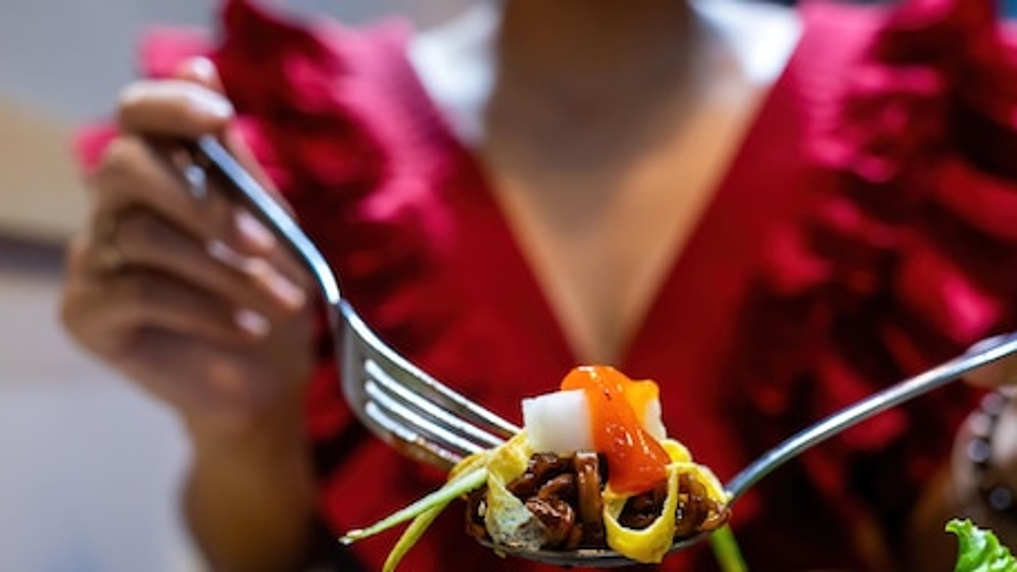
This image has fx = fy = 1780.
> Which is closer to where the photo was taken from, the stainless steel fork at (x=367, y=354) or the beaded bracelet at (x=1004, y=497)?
the stainless steel fork
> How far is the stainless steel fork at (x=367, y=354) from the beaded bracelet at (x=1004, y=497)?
8.7 in
